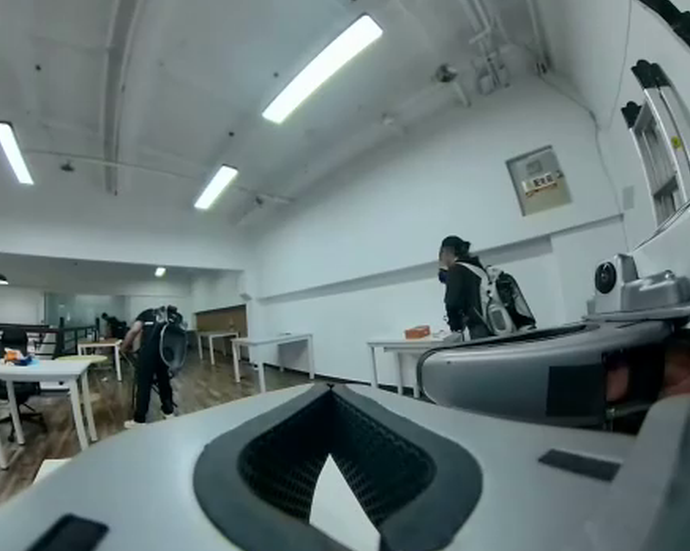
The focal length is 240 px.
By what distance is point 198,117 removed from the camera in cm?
215.0

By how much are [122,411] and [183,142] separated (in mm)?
3387

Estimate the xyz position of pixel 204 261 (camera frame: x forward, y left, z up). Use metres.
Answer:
(4.055, 2.637, 0.258)

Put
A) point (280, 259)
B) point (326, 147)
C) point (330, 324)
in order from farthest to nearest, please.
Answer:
point (280, 259)
point (330, 324)
point (326, 147)

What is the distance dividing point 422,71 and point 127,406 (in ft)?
16.15

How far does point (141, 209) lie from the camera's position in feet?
10.58

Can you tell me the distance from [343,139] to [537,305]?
2.68 meters

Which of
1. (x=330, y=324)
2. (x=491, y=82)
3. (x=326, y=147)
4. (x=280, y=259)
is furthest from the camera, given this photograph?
(x=280, y=259)

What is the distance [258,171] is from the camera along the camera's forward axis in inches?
128.24

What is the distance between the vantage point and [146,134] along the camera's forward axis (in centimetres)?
212.6

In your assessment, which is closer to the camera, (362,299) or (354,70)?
(354,70)

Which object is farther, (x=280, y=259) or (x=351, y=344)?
(x=280, y=259)

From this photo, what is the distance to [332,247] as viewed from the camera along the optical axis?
10.754 feet

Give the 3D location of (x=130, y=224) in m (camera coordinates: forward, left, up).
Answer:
(3.089, 3.601, 0.838)

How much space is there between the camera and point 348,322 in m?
3.15

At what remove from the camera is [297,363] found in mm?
3829

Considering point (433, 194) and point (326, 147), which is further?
point (326, 147)

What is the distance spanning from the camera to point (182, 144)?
2475 mm

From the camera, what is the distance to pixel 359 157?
2973 mm

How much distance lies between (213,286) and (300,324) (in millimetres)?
3066

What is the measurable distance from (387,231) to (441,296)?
0.94 meters

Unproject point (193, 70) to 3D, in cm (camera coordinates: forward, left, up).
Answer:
(156.9, 141.3, 196.6)

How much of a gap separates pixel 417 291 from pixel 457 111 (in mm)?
2006
